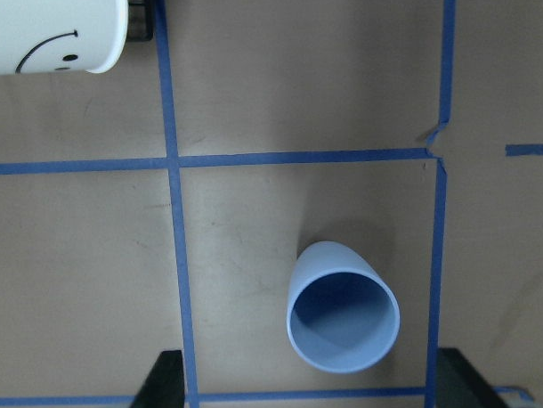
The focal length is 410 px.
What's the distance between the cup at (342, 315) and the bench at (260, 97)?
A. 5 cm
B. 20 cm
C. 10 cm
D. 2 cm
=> B. 20 cm
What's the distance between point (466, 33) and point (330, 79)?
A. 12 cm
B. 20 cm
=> A. 12 cm
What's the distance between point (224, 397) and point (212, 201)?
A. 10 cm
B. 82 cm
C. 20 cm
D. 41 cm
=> C. 20 cm
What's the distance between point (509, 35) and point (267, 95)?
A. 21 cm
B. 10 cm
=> A. 21 cm
